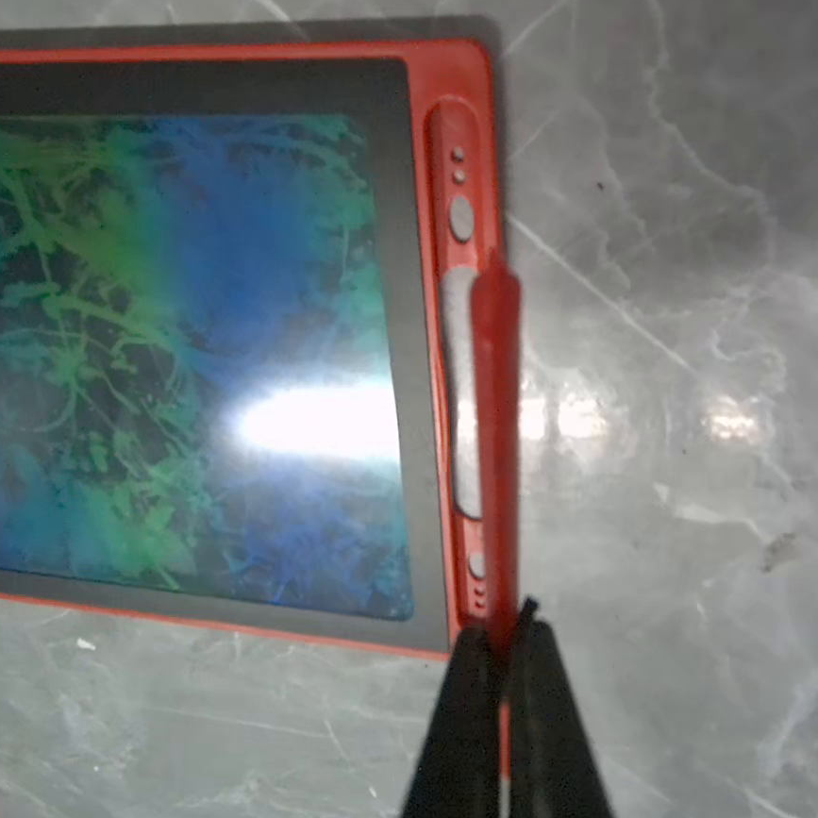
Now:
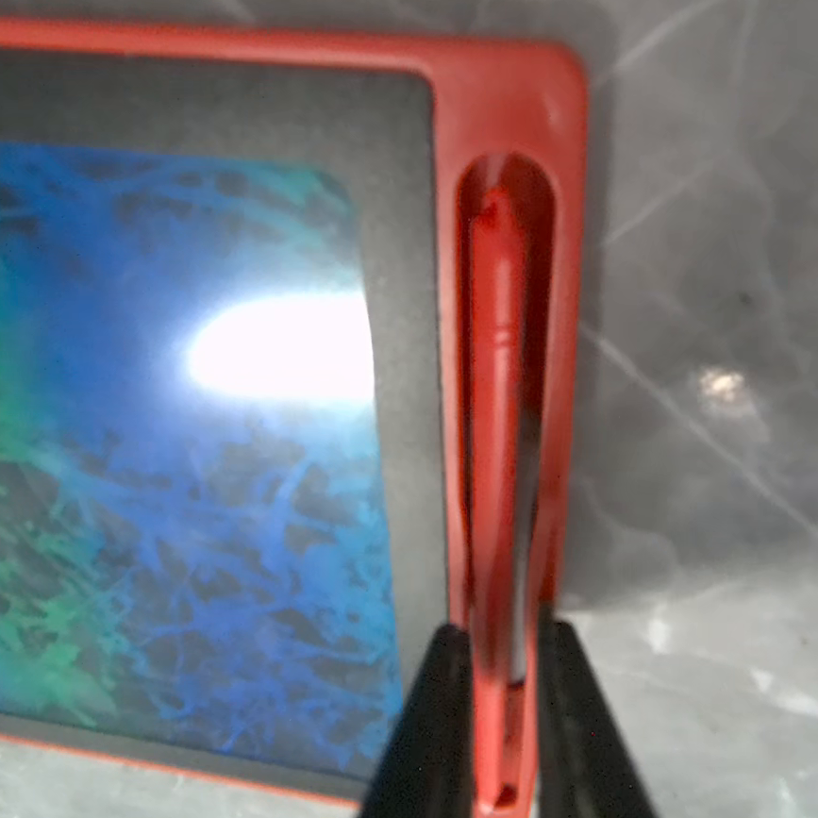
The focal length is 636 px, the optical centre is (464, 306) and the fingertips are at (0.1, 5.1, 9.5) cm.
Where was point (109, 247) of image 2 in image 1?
[222, 179]
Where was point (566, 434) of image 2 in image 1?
[502, 282]
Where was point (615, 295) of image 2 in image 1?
[522, 191]
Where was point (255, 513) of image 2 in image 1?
[303, 370]
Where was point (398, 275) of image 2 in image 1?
[393, 180]
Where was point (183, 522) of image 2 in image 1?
[255, 382]
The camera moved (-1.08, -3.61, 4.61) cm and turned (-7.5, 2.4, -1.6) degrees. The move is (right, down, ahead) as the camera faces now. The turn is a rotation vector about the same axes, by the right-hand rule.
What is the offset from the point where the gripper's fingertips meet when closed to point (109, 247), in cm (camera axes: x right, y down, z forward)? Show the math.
Match in image 1: (222, 179)
Lens distortion: small
Corrected for the turn = (222, 179) rotated by (7.5, -2.4, 1.6) degrees = (186, 79)
Disparity in y = 79 - 247 = -168 px
Pixels from centre = 79 - 306 = -227 px
Depth = (focal length * move down - pixels from centre * move ahead) / disparity = (636 * (-3.61) - (-227) * 4.61) / (-168) = (-2295.96 - (-1046.47)) / (-168) = -1249.49 / (-168) = 7.4 cm
Right of the camera = (x - centre x) * depth / focal length = (109 - 464) * 7.4 / 636 = -4.1 cm
Down from the camera = (y - centre y) * depth / focal length = (247 - 306) * 7.4 / 636 = -0.7 cm
From the fingertips = (right, down, depth) - fingertips = (-4.1, -0.7, 7.4) - (0.1, 5.1, 9.5) = (-4.2, -5.8, -2.1) cm
Is that point where the fingertips would close? no
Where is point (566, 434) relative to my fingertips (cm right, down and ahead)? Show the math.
Match in image 1: (502, 282)
Lens distortion: small
Corrected for the turn = (502, 282) rotated by (7.5, -2.4, 1.6) degrees = (477, 199)
Disparity in y = 199 - 434 = -235 px
Pixels from centre = 199 - 306 = -107 px
Depth = (focal length * move down - pixels from centre * move ahead) / disparity = (636 * (-3.61) - (-107) * 4.61) / (-235) = (-2295.96 - (-493.27)) / (-235) = -1802.69 / (-235) = 7.7 cm
Right of the camera ≈ 1.2 cm
Down from the camera ≈ 1.4 cm
From the fingertips = (right, down, depth) - fingertips = (1.2, 1.4, 7.7) - (0.1, 5.1, 9.5) = (1.1, -3.7, -1.8) cm
Is that point where the fingertips would close? no
